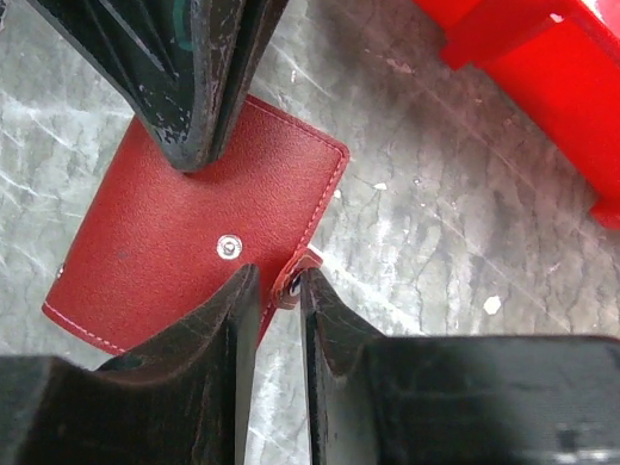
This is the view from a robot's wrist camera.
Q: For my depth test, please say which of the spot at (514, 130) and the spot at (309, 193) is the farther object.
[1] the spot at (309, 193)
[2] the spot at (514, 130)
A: 2
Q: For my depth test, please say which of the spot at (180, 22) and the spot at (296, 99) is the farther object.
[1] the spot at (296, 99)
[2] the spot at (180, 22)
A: 1
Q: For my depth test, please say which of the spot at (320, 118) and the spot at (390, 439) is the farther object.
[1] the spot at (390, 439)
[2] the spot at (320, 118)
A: 2
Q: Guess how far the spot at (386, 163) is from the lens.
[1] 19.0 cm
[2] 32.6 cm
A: 1
